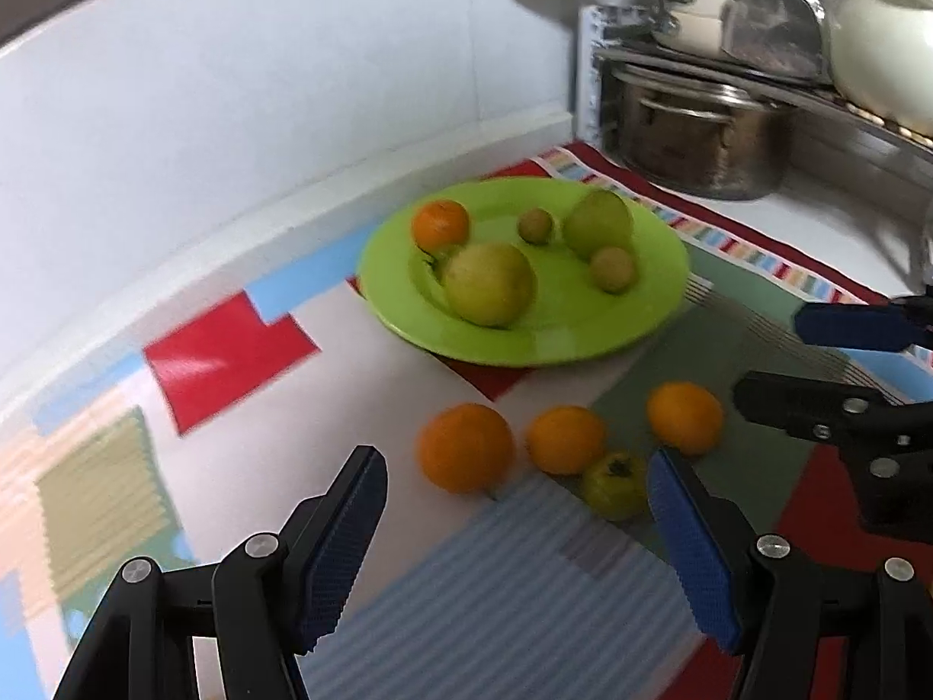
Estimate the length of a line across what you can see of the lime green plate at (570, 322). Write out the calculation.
True size ≈ 21.6 cm
Opposite edges: (358, 272), (687, 272)
Size in pixels = 687 − 358 = 329 px
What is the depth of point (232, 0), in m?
0.196
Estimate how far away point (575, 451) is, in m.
0.190
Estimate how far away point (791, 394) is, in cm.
12.7
